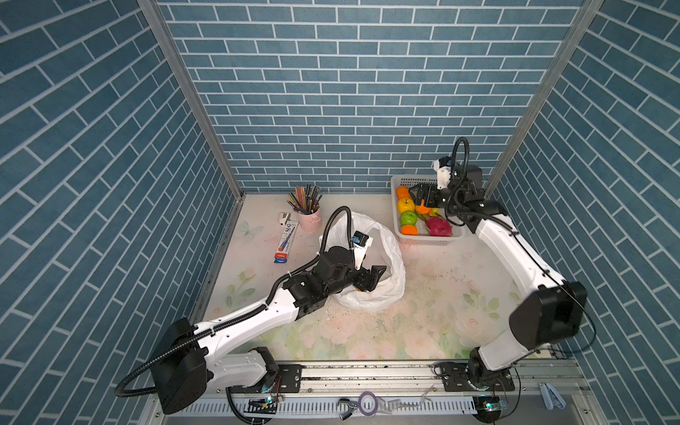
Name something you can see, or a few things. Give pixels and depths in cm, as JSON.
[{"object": "pink dragon fruit", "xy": [437, 226], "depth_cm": 102.2}, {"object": "green fruit", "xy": [408, 217], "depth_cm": 106.1}, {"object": "coloured pencils bundle", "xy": [300, 198], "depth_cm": 103.0}]
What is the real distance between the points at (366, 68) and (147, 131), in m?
0.667
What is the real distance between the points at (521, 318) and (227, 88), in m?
1.057
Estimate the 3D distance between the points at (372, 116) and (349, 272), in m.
0.612
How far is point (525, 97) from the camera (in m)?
0.922
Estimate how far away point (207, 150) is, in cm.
102.8
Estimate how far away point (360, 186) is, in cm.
124.6
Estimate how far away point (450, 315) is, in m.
0.875
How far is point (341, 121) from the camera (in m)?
0.989
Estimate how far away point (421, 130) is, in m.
1.019
